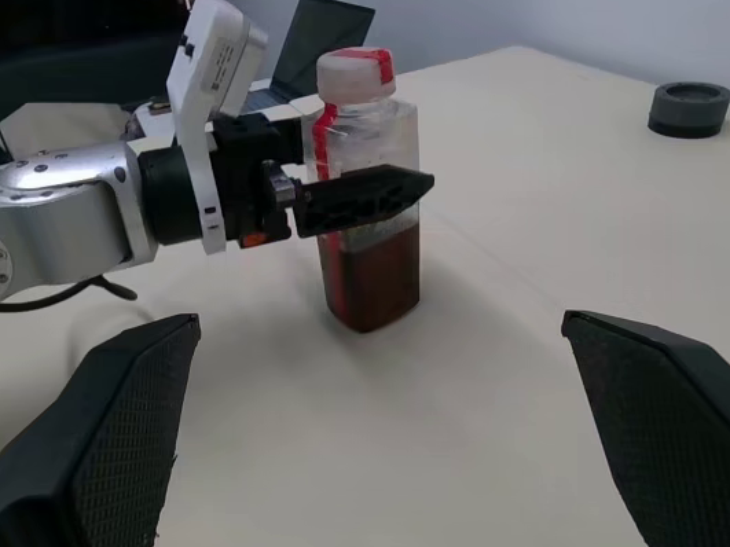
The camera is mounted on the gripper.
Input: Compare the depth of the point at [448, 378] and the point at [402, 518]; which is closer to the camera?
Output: the point at [402, 518]
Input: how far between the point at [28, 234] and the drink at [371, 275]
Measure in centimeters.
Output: ~17.4 centimeters
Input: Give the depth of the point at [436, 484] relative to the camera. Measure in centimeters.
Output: ~25.0 centimeters
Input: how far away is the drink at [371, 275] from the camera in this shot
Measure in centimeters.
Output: ~31.2 centimeters
